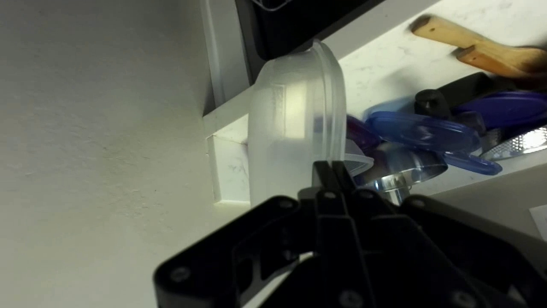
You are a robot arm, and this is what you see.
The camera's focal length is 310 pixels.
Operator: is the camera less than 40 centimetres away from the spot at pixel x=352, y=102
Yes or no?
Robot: no
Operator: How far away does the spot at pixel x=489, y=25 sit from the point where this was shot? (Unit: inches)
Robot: 14.1 inches
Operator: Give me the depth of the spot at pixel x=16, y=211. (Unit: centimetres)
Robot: 23.8 centimetres
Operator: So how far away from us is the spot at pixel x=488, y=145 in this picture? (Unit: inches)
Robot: 22.4 inches
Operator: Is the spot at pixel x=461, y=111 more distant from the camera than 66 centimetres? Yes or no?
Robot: no
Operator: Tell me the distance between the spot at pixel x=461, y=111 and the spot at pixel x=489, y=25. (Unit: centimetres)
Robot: 14.3 centimetres
